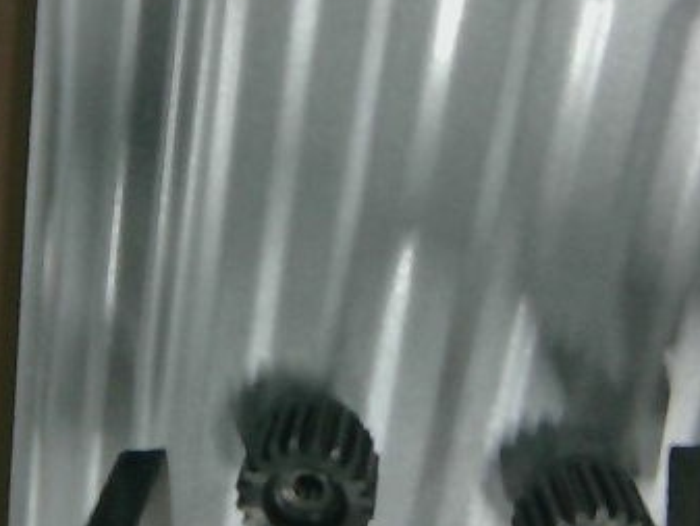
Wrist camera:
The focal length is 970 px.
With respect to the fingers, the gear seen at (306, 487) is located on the left.
